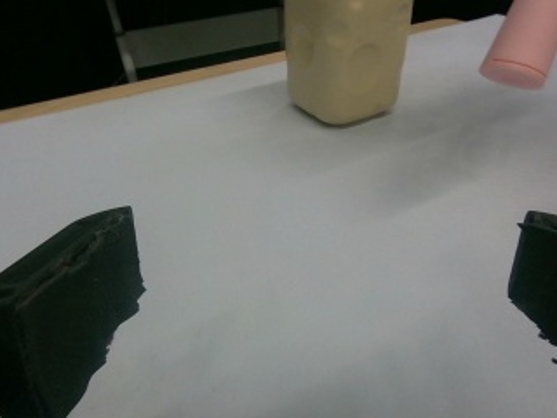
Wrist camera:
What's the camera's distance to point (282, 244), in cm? 21.8
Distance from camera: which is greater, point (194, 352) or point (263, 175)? point (263, 175)
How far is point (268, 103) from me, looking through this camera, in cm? 37.0
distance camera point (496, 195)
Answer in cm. 24.3
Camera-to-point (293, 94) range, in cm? 34.5
